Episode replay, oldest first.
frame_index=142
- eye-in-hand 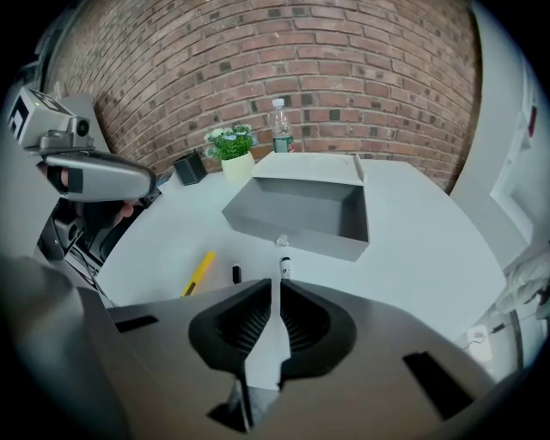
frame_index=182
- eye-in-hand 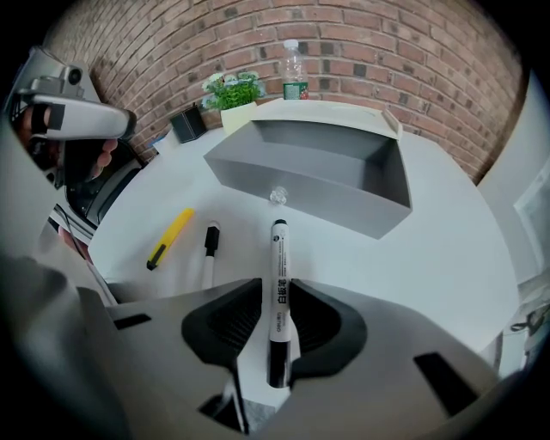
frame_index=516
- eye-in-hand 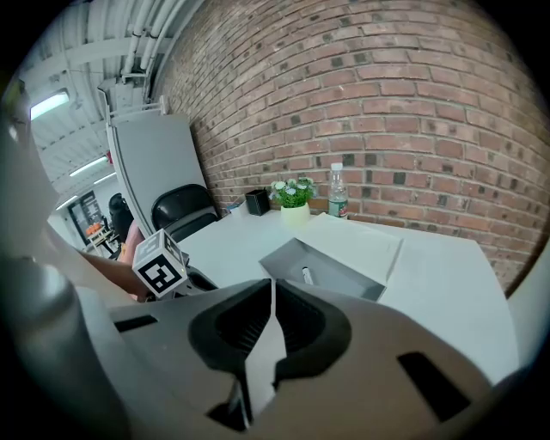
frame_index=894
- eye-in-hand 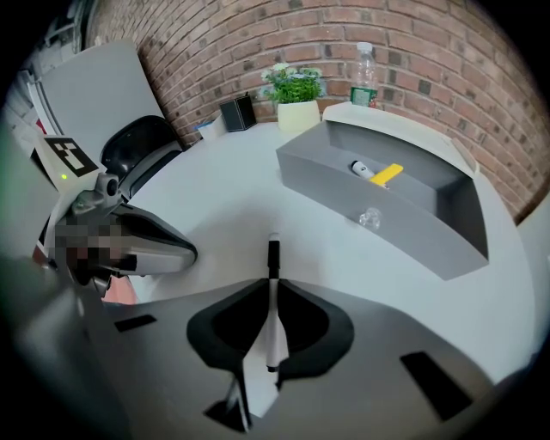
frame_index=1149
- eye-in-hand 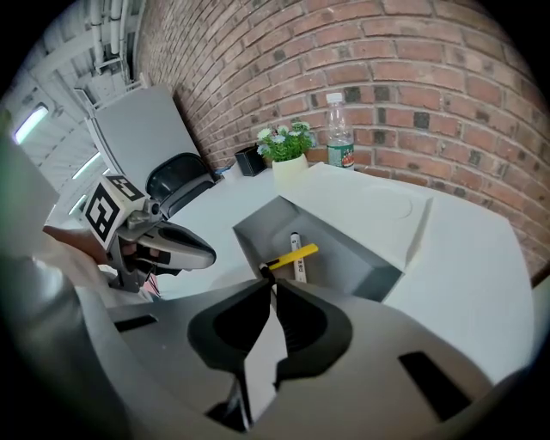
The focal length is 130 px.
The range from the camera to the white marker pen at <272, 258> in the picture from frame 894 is 122 mm.
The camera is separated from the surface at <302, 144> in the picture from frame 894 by 163 mm.
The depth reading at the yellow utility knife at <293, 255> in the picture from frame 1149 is 197 mm.
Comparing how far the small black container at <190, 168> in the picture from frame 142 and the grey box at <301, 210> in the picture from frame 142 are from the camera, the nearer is the grey box.
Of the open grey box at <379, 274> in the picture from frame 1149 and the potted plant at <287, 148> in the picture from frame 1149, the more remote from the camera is the potted plant.
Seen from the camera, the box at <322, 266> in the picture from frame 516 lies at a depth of 301 mm.
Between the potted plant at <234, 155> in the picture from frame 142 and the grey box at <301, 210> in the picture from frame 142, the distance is 309 mm.
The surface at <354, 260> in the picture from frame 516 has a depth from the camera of 224 mm.
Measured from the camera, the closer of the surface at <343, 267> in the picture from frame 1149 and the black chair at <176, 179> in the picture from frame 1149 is the surface at <343, 267> in the picture from frame 1149.
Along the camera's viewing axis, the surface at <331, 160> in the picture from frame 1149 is 282 mm out.
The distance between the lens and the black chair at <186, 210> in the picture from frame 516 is 765 mm.
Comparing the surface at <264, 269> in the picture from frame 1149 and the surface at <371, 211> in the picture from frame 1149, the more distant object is the surface at <264, 269> in the picture from frame 1149.
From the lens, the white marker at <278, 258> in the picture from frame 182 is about 113 mm away.
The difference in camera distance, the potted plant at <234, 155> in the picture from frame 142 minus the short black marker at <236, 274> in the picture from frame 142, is 224 mm.
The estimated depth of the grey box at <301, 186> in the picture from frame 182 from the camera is 111 mm.
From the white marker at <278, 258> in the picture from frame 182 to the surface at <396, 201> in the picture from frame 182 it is 120 mm.
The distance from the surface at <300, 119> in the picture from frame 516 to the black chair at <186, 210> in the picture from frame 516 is 845 mm.
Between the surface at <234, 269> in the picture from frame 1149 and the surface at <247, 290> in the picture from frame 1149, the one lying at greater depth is the surface at <234, 269> in the picture from frame 1149.
